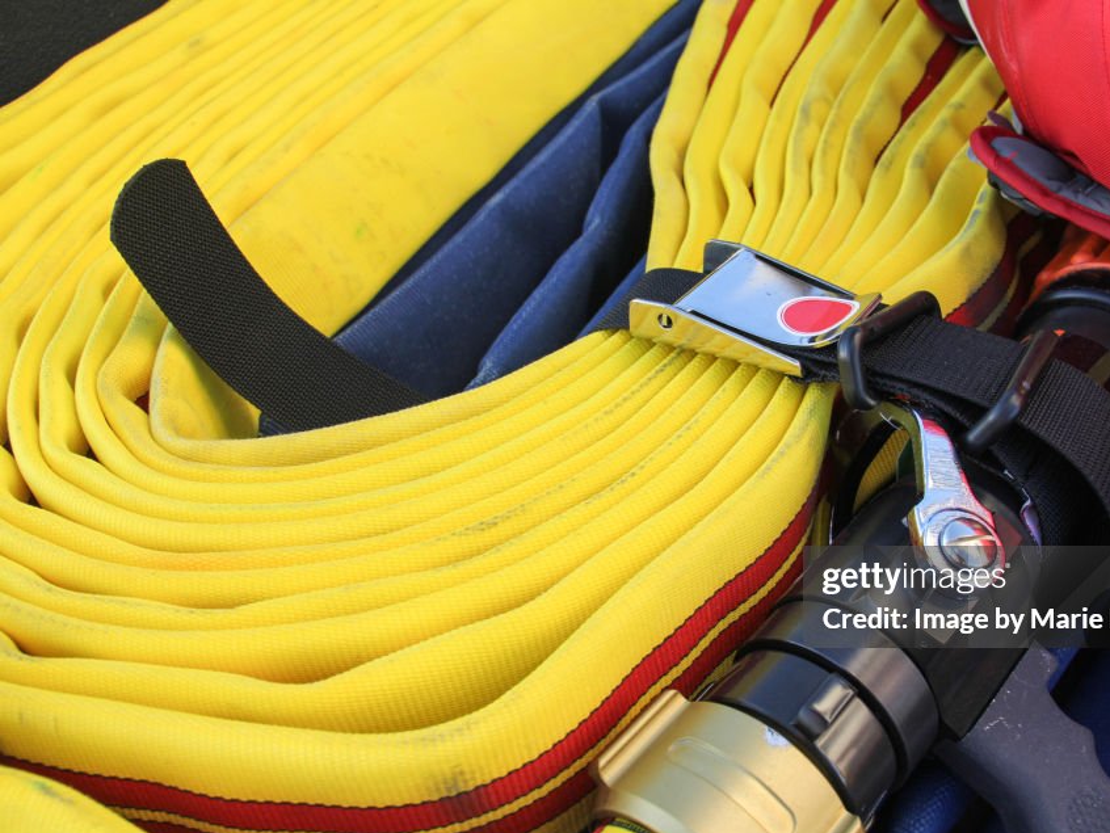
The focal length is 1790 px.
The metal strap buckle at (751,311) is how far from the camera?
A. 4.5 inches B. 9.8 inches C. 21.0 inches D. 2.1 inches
C
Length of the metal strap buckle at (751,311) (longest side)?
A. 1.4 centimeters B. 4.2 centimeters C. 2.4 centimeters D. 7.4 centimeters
D
